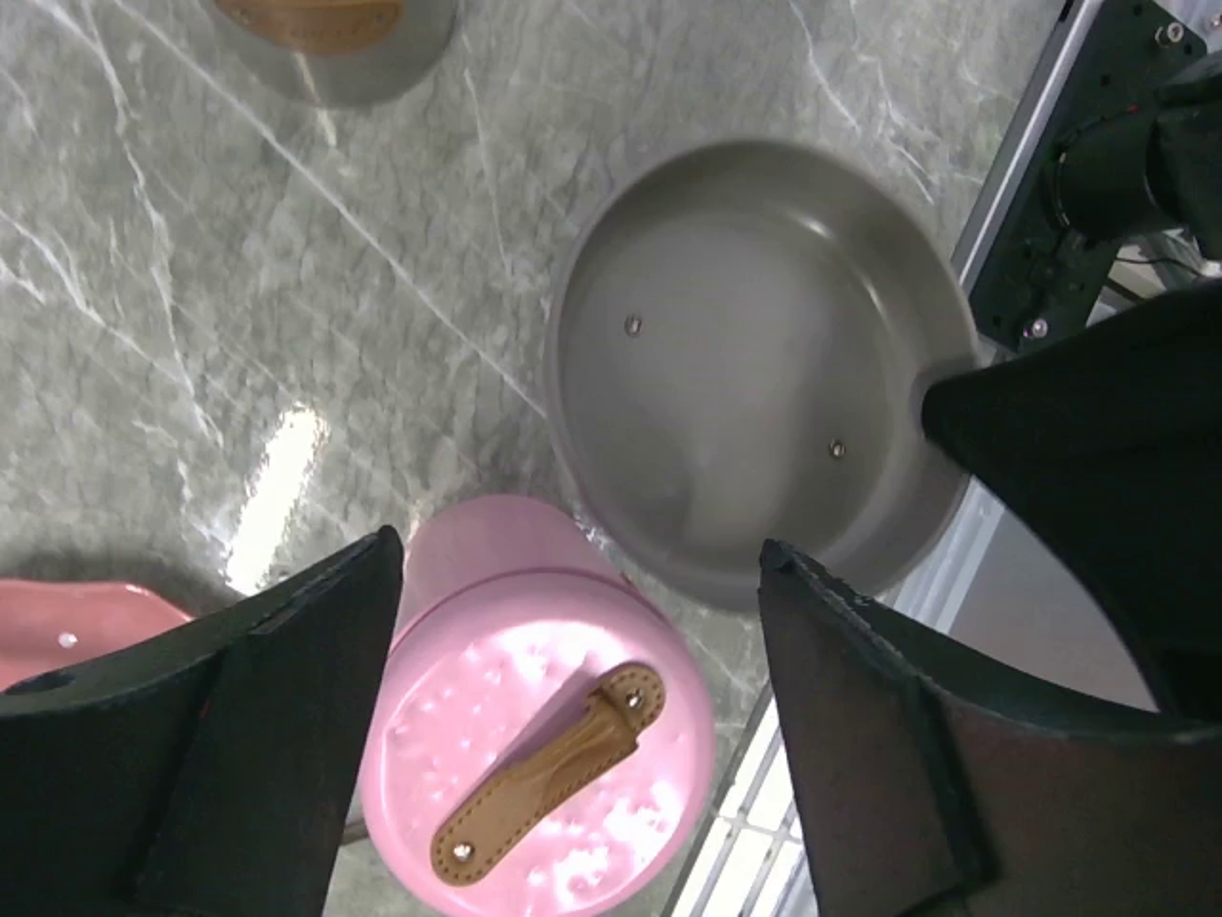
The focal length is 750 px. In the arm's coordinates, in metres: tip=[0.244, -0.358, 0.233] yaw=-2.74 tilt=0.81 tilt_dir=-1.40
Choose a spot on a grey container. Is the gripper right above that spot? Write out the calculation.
Grey container: pixel (757, 316)
Where the gripper would land: (494, 456)
Offset right in the picture ≈ 0.055 m
Offset up in the picture ≈ 0.052 m
Picture right, in the arm's axes = (cos(yaw), sin(yaw)) = (cos(-2.74), sin(-2.74)) = (-0.920, -0.391)
Picture up, in the arm's axes = (-sin(yaw), cos(yaw)) = (0.391, -0.920)
Move = offset right × picture right + offset up × picture up = 0.055 × (-0.920, -0.391) + 0.052 × (0.391, -0.920) = (-0.030, -0.069) m
Target = tip + move = (0.244, -0.358) + (-0.030, -0.069) = (0.214, -0.427) m
Distance to move = √((-0.030)² + (-0.069)²) = 0.075 m
Lined up (within 0.02 m)? 0.075 ≥ 0.02, so no
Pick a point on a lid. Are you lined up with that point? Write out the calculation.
Lid: pixel (516, 667)
Where the gripper would land: (494, 456)
Offset right in the picture ≈ -0.006 m, after correcting for the viewing angle (in raw pixels, the point is right of the landing spot)
Offset up in the picture ≈ -0.045 m
Picture right, in the arm's axes = (cos(yaw), sin(yaw)) = (cos(-2.74), sin(-2.74)) = (-0.920, -0.391)
Picture up, in the arm's axes = (-sin(yaw), cos(yaw)) = (0.391, -0.920)
Move = offset right × picture right + offset up × picture up = -0.006 × (-0.920, -0.391) + (-0.045) × (0.391, -0.920) = (-0.012, 0.044) m
Target = tip + move = (0.244, -0.358) + (-0.012, 0.044) = (0.232, -0.314) m
Distance to move = √((-0.012)² + 0.044²) = 0.046 m
Lined up (within 0.02 m)? 0.046 ≥ 0.02, so no
